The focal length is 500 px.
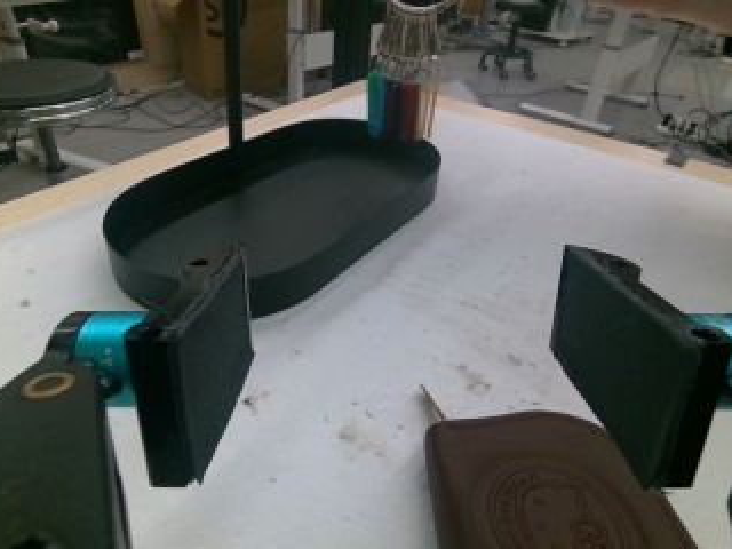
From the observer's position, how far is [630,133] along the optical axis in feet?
8.34

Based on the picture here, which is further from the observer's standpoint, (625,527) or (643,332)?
(625,527)

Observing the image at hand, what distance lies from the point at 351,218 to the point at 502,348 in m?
0.16

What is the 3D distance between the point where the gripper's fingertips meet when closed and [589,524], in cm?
12.7

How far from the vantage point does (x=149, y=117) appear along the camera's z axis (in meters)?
2.23

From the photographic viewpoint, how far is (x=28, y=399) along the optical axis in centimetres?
6.3

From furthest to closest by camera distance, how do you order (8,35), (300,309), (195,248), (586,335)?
(8,35) → (195,248) → (300,309) → (586,335)

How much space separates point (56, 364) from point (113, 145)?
7.188 ft

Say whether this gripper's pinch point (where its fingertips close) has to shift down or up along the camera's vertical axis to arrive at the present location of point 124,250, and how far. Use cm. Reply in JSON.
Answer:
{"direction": "up", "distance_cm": 2.4}

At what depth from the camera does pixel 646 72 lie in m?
3.20

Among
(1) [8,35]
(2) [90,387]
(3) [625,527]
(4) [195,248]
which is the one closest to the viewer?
(2) [90,387]

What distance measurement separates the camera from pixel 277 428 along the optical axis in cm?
23.0

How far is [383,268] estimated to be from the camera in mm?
341

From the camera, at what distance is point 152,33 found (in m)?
2.44

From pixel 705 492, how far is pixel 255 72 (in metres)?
2.70

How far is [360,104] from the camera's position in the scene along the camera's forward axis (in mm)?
638

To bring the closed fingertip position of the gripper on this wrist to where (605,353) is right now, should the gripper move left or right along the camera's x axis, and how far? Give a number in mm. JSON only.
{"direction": "right", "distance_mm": 36}

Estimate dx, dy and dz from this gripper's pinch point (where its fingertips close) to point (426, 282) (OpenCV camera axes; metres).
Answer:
(0.032, -0.002, 0.218)

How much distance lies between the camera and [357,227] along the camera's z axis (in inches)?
12.93

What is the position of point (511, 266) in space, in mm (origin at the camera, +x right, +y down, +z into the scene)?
(103, -6, 355)

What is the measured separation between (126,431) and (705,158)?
2.83 m

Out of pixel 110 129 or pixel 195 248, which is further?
pixel 110 129

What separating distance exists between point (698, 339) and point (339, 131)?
1.468 ft

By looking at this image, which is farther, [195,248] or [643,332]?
[195,248]

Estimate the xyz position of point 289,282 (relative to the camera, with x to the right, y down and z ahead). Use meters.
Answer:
(-0.045, 0.005, 0.289)

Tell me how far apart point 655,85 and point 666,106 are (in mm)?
148

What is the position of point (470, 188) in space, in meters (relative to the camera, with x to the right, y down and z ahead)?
(0.094, -0.078, 0.453)
